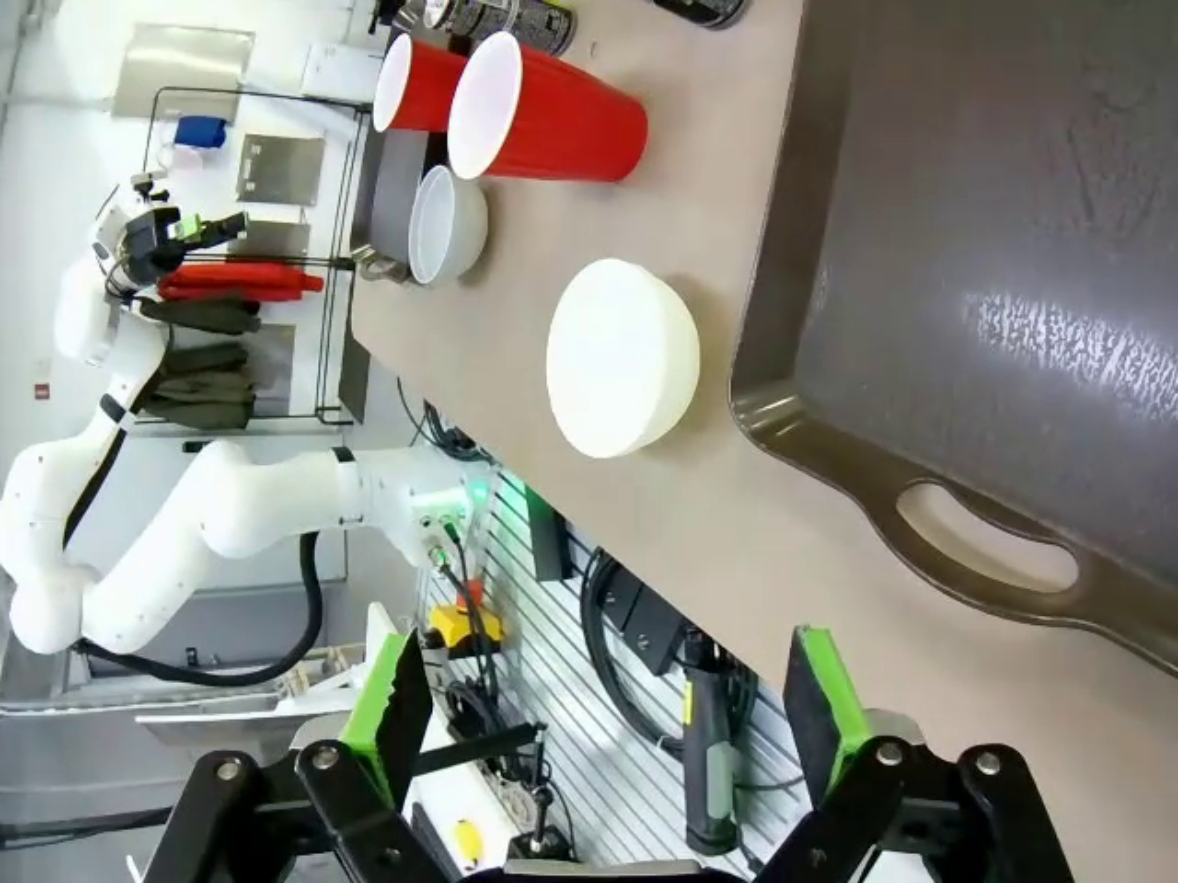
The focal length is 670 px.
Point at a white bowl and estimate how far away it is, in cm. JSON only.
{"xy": [623, 359], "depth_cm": 36.1}
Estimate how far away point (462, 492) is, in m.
0.951
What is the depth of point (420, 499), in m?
0.928
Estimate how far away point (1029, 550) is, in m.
0.223
